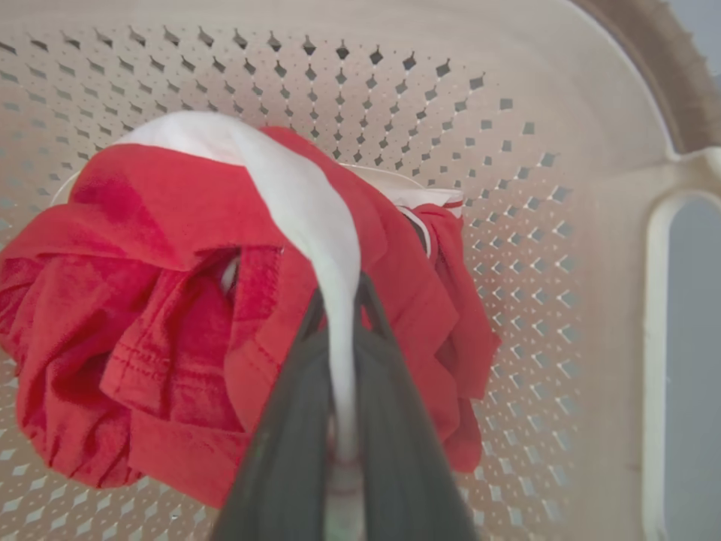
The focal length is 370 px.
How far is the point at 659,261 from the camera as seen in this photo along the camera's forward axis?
0.338ft

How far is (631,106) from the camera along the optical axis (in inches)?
3.92

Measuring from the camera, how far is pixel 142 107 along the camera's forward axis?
171mm

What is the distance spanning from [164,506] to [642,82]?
27.8 centimetres

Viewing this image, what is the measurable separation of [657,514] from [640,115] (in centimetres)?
11.2

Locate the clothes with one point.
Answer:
[131,315]

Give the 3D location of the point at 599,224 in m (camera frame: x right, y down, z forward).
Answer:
(0.080, -0.015, 0.121)

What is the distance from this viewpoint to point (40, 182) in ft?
0.623

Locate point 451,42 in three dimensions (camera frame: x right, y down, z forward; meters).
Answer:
(0.031, -0.076, 0.119)

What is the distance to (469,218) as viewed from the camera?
194mm

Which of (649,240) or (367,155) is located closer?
(649,240)

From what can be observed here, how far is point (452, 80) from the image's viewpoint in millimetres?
135

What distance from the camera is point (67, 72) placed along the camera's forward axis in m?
0.147

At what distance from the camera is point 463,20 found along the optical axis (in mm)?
110

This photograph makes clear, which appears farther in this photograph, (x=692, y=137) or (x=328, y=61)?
(x=328, y=61)

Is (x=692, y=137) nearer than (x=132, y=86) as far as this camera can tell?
Yes

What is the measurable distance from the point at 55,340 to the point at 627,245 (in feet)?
0.708

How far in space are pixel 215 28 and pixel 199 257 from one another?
86 millimetres
